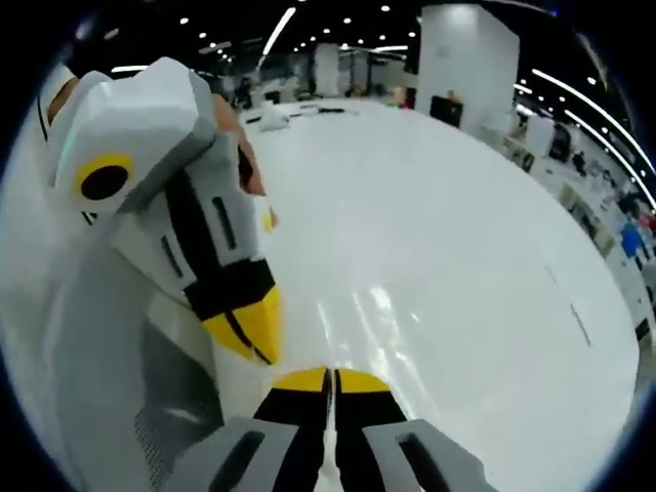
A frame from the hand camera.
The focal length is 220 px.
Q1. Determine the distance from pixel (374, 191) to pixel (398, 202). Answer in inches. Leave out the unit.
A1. 2.1

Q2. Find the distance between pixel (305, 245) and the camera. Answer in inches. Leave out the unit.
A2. 11.8

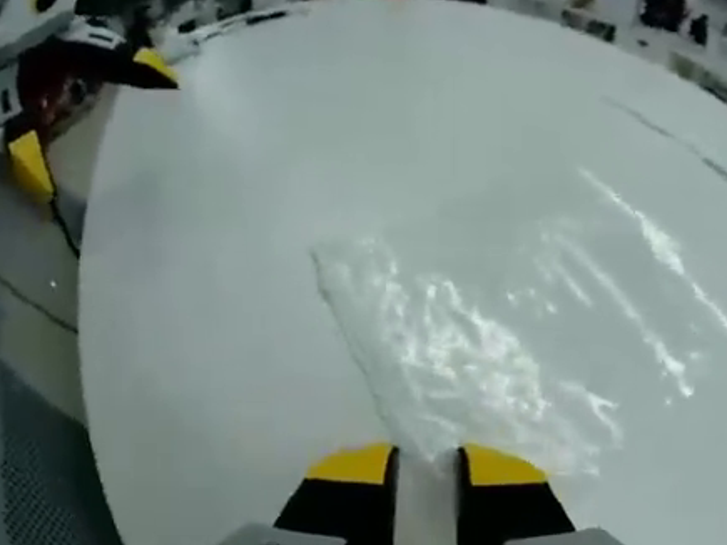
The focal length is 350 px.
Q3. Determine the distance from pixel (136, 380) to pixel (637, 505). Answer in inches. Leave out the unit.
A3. 9.4

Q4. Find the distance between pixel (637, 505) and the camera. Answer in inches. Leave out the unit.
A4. 3.4

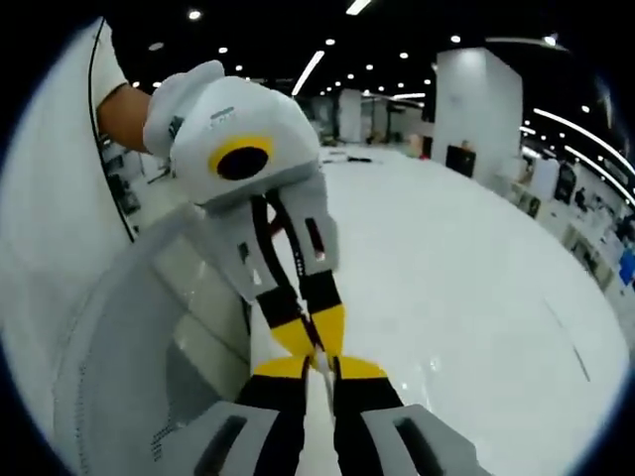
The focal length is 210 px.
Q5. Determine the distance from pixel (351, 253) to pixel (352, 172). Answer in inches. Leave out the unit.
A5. 23.6

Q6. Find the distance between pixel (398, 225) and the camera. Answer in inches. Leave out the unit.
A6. 18.6

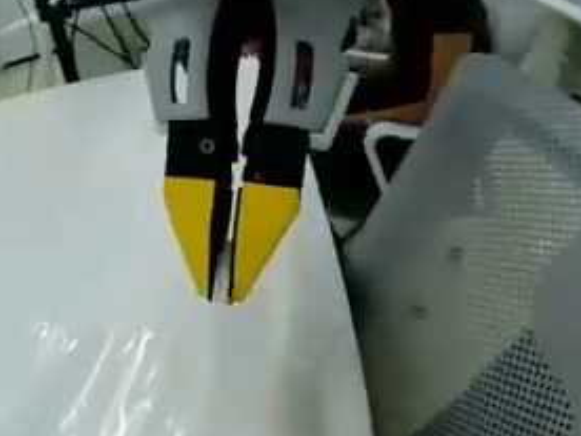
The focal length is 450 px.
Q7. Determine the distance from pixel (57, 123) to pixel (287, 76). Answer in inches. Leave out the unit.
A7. 19.9

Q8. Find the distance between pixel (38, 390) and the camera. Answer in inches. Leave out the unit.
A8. 8.6

